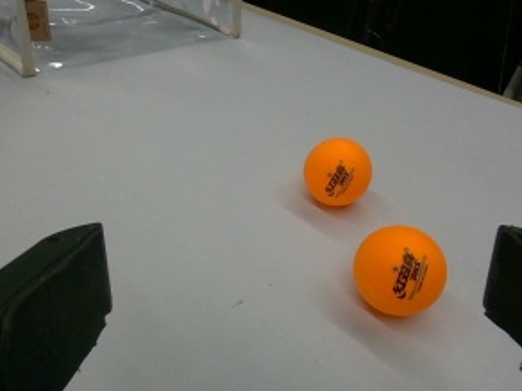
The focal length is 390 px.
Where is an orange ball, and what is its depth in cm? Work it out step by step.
Pixel: (399, 263)
Edges: (354, 270), (446, 270)
Apparent span = 446 − 354 = 92 px
Actual span ≈ 3.7 cm
Distance = focal length × actual span ÷ apparent span = 390 × 3.7 ÷ 92 = 15.7 cm
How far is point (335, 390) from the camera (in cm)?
15.2
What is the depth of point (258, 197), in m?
0.238
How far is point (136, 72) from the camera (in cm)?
36.1
